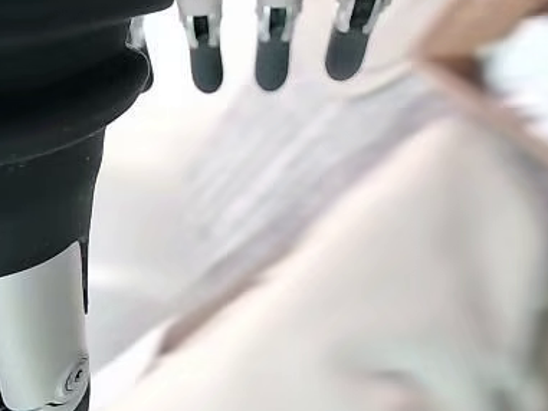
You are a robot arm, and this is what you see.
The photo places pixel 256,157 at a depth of 1.095 m.
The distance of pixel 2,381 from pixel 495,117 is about 0.475 m.
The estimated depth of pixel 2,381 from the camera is 0.067 m.
